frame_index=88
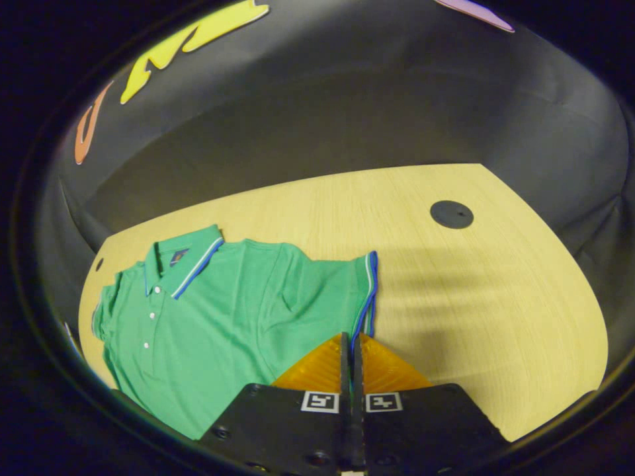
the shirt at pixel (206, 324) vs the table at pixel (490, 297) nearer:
table
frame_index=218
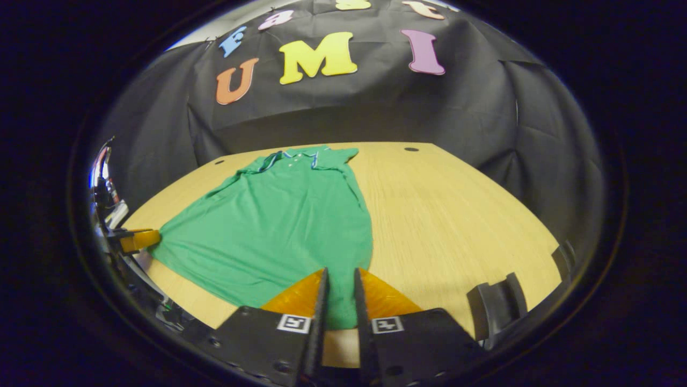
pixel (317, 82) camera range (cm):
55
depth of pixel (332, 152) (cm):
56
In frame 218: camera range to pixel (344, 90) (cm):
56
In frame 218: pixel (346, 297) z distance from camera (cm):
14
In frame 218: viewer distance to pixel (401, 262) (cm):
18
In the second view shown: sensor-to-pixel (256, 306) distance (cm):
13
